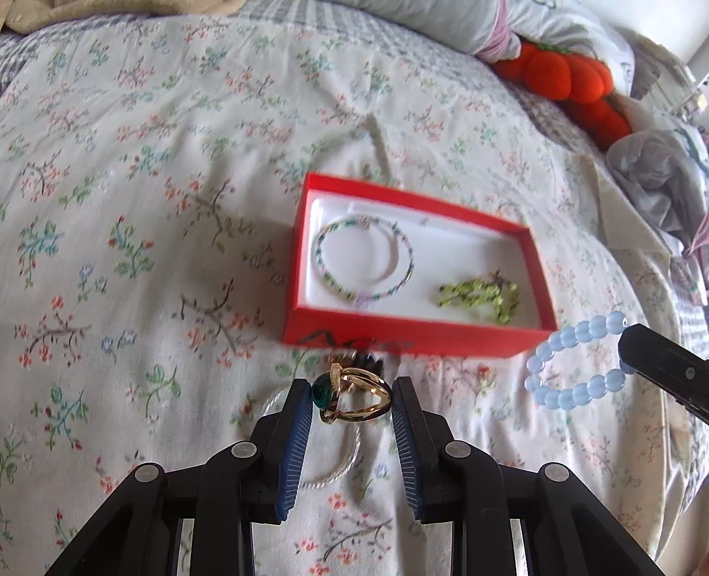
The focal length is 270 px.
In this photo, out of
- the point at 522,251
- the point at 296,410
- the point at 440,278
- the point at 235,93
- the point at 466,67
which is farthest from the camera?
the point at 466,67

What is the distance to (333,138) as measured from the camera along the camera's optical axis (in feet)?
0.990

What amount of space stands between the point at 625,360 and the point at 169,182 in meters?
0.304

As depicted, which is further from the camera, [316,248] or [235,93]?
[235,93]

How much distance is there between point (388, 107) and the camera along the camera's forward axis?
0.359m

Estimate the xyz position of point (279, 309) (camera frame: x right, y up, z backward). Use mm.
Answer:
(-49, -7, -205)

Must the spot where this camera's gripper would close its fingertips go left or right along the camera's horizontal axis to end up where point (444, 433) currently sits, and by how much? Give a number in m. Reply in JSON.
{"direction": "right", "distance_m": 0.026}

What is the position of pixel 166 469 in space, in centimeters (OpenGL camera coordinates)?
(-10.3, -9.4, -13.8)

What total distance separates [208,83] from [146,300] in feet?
0.939

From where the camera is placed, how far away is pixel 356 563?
5.65 inches

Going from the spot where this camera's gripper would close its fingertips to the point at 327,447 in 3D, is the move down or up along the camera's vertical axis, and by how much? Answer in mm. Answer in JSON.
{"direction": "down", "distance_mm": 53}

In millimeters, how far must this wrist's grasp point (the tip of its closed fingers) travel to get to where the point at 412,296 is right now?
83

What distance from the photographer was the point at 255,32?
0.290 meters

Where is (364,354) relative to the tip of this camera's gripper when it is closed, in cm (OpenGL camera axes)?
(0.6, -0.1, -7.5)

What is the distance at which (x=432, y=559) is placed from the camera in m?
0.151

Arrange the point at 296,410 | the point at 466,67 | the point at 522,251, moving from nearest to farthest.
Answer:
the point at 296,410 → the point at 522,251 → the point at 466,67

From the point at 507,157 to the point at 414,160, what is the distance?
19.8 centimetres

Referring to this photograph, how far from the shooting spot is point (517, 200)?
0.354m

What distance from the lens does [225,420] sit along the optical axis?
16.4 centimetres

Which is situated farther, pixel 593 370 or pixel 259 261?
pixel 593 370

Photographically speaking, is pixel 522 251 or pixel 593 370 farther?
pixel 593 370

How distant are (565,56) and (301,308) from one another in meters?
0.892

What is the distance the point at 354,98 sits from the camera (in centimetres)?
34.3

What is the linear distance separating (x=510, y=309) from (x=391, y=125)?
0.271 meters

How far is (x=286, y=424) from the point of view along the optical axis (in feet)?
0.294

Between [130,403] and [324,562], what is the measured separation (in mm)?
141

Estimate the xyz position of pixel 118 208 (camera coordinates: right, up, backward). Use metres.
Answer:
(-0.172, 0.066, -0.185)
